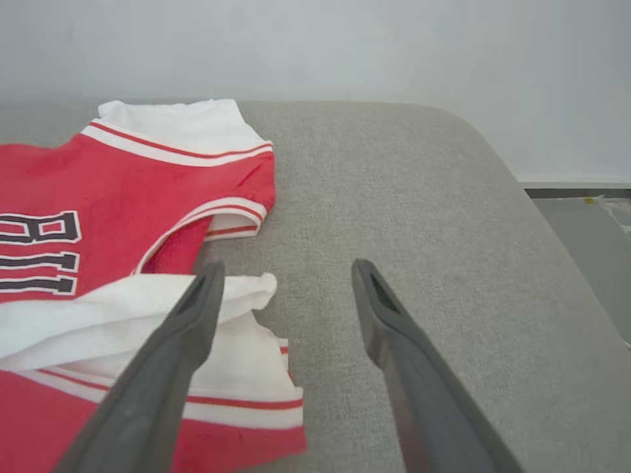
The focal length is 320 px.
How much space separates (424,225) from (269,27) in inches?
14.38

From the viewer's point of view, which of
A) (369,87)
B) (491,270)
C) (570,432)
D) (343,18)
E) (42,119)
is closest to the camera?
(570,432)

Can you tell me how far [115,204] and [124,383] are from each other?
0.20m

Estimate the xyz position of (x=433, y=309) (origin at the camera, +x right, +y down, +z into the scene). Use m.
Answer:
(0.082, 0.051, 0.223)

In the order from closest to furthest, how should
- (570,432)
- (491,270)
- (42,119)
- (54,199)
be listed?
1. (570,432)
2. (54,199)
3. (491,270)
4. (42,119)

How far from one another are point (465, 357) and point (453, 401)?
0.17 m

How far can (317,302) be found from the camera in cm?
20.9

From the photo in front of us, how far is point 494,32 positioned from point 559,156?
1.237 feet

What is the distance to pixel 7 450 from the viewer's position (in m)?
0.13

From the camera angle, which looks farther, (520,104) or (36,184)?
(520,104)

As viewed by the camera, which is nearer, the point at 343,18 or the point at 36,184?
the point at 36,184

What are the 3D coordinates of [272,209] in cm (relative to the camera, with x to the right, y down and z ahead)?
(-3.4, -2.1, 25.1)

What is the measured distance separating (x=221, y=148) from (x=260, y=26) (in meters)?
0.28

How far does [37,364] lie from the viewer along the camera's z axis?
0.14 metres

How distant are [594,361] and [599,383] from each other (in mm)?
16

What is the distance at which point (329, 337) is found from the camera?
0.646 feet

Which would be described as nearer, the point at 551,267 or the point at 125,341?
the point at 125,341

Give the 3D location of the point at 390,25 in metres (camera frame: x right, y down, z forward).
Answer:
(0.107, -0.300, 0.480)

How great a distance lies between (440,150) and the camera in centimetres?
35.1

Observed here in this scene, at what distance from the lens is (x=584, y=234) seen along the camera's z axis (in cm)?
79.2

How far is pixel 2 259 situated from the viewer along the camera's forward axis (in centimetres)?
18.2

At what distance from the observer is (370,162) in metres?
0.31

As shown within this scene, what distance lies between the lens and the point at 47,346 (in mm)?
138
